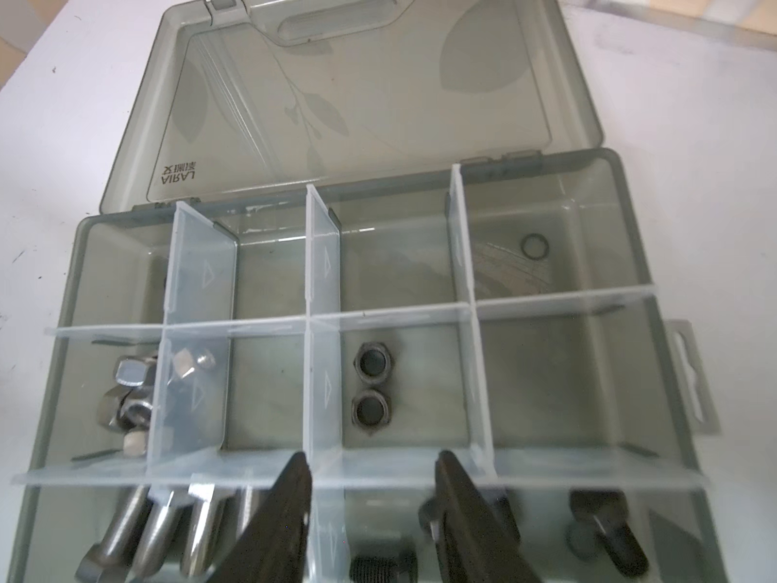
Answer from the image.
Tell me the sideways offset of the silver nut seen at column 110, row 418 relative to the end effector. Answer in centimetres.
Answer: 15.1 cm to the left
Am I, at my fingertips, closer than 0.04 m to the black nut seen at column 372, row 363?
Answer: No
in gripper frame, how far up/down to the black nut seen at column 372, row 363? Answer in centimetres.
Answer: 3.2 cm down
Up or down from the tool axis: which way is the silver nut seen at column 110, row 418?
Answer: Down
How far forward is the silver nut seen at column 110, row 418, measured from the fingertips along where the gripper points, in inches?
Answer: 2.9 in
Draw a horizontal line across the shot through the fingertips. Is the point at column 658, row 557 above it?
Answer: No
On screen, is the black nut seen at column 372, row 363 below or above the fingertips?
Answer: Above
